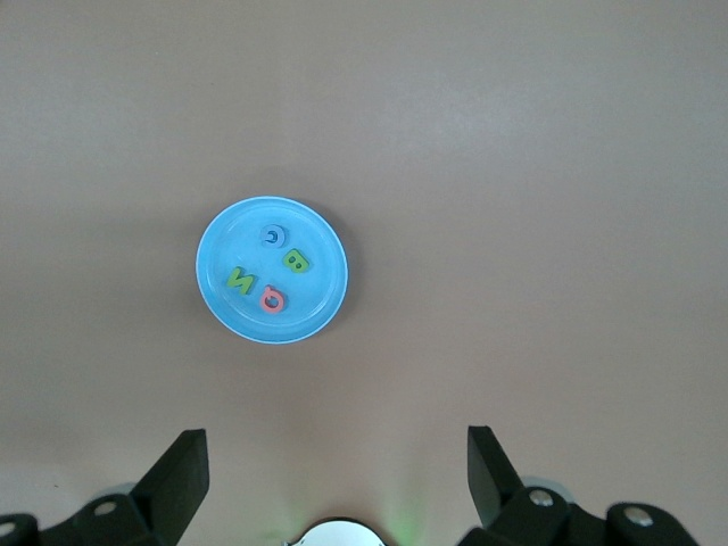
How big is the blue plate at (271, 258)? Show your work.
Physical size ≈ 19.7 cm
Opposite edges: (197, 270), (347, 270)
Apparent size = 347 - 197 = 150 px
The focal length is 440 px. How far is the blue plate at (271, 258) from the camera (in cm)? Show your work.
Depth = focal length * physical size / apparent size = 440 * 19.7 / 150 = 57.8 cm
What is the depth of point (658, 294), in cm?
58.7
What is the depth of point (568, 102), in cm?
53.3
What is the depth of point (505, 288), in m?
0.592
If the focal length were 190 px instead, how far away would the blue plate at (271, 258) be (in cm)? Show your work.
Depth = focal length * physical size / apparent size = 190 * 19.7 / 150 = 25.0 cm
